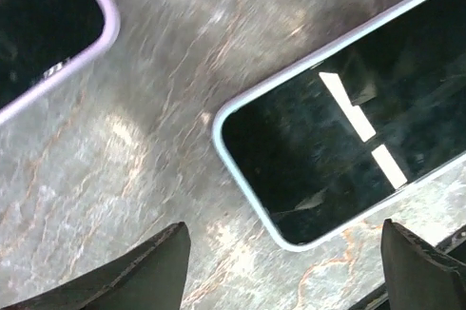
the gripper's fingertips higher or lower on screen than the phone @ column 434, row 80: lower
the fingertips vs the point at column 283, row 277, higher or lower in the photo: higher
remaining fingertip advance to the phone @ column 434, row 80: 6.8 cm
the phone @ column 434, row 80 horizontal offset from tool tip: 6.5 cm right
